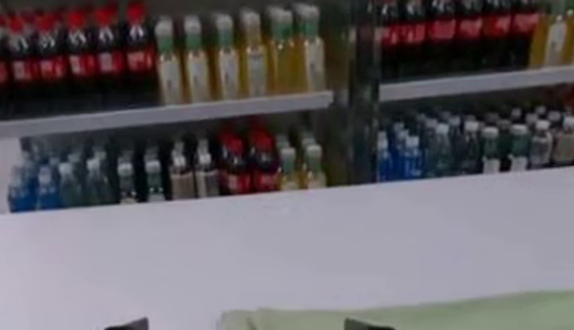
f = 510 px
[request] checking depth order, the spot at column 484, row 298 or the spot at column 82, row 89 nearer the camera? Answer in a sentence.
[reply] Comparing the spot at column 484, row 298 and the spot at column 82, row 89, the smaller distance from the camera belongs to the spot at column 484, row 298.
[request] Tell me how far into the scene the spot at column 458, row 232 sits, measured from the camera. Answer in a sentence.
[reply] As far as I can tell, the spot at column 458, row 232 is 0.43 m from the camera.
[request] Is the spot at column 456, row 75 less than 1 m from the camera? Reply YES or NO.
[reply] NO
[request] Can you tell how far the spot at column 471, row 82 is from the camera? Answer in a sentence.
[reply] The spot at column 471, row 82 has a depth from the camera of 1.38 m.
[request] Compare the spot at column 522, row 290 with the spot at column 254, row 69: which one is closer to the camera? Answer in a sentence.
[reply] Checking the spot at column 522, row 290 against the spot at column 254, row 69, the one with less depth is the spot at column 522, row 290.
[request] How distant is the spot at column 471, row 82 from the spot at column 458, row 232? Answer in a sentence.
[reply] The vector from the spot at column 458, row 232 to the spot at column 471, row 82 has a length of 1.04 m.
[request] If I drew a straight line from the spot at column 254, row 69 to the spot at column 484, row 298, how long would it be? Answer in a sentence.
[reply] Measured in 3D, the distance from the spot at column 254, row 69 to the spot at column 484, row 298 is 1.03 m.
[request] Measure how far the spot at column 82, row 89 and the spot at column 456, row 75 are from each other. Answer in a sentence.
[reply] Taking depth into account, the spot at column 82, row 89 and the spot at column 456, row 75 are 0.95 m apart.
